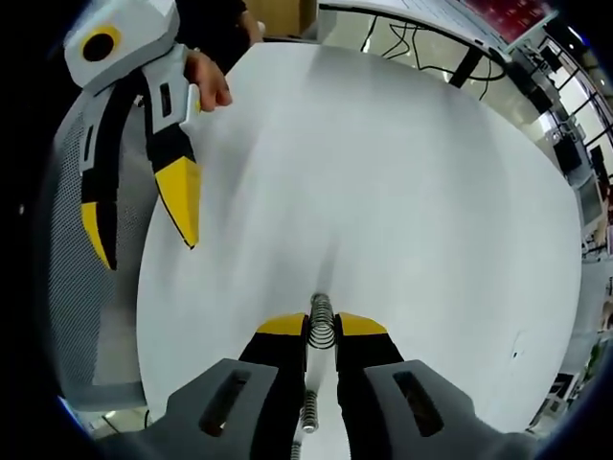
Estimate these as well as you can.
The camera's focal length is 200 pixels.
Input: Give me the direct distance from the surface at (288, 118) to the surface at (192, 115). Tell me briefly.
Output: approx 157 mm
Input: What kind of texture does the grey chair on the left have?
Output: It has a fine mesh texture.
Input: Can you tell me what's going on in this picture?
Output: A gripper with yellow-tipped fingers holds a metal spring over a white table, while a second, similar gripper is held by a person's hand at the upper left.
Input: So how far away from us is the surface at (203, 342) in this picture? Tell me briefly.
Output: Depth: 164 mm.
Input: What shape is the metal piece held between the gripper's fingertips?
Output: A coiled cylinder
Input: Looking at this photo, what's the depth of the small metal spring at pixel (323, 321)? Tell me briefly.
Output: 110 mm from the camera.
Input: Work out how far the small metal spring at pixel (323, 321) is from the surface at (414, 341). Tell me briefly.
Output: About 135 mm, straight-line.
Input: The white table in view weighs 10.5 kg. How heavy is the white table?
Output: 10.5 kg
